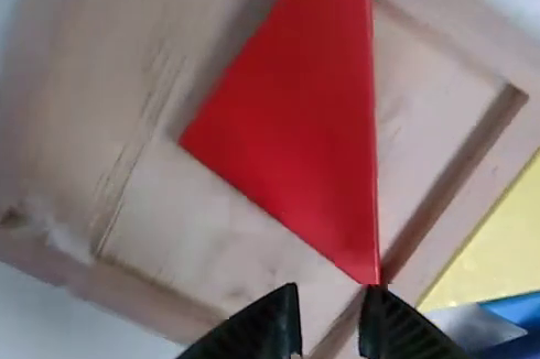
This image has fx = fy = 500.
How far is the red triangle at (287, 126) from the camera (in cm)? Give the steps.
Physical size ≈ 5.0 cm
Edge pixels: (185, 130), (374, 124)
Size in pixels = √((374 − 185)² + (130 − 124)²) = 189 px
Distance from the camera = focal length × physical size / size in pixels = 500 × 5.0 / 189 = 13.2 cm
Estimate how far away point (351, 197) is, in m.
0.134
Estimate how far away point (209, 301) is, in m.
0.157
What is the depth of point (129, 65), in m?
0.128
